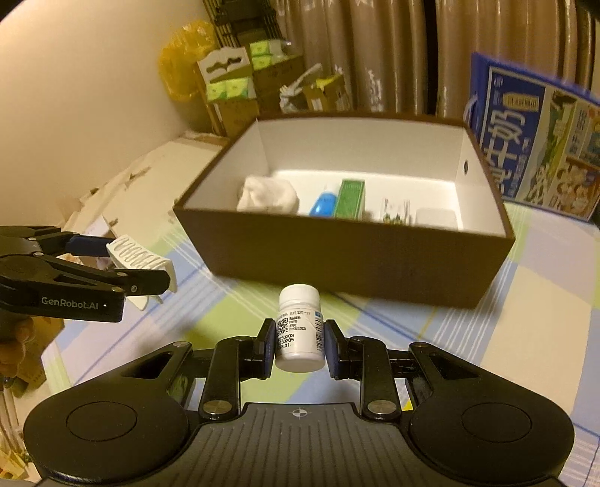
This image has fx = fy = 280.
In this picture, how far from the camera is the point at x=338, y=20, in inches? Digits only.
44.7
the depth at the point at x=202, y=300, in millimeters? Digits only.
341
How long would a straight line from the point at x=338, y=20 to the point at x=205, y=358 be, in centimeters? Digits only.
174.8
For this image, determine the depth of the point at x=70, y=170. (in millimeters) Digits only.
1119
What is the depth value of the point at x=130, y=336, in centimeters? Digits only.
31.3
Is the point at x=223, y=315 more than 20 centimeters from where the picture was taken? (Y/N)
Y
